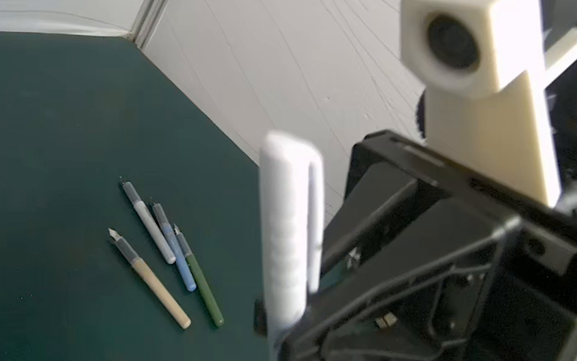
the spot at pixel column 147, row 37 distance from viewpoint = 82 cm
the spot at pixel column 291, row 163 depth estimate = 10 cm
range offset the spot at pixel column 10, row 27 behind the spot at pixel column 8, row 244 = 22 cm
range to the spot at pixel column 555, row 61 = 14 cm
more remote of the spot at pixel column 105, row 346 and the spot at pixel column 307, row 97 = the spot at pixel column 307, row 97
